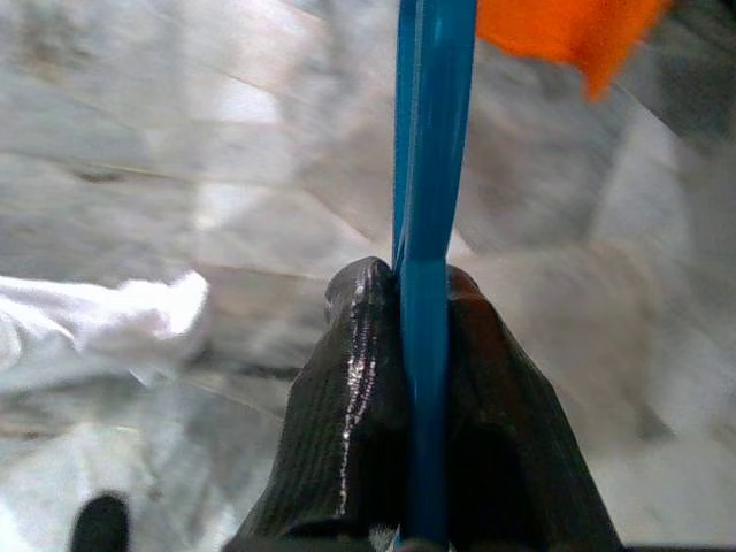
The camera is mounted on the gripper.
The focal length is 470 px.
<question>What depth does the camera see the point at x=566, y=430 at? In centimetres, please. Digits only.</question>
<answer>5.9</answer>
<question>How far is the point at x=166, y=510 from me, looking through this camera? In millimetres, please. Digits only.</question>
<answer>587</answer>
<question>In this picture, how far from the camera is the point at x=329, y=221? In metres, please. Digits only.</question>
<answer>0.756</answer>
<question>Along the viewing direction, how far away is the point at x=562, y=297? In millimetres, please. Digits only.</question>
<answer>770</answer>
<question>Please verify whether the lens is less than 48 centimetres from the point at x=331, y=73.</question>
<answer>no</answer>
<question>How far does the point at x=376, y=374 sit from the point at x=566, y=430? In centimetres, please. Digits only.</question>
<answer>2.5</answer>
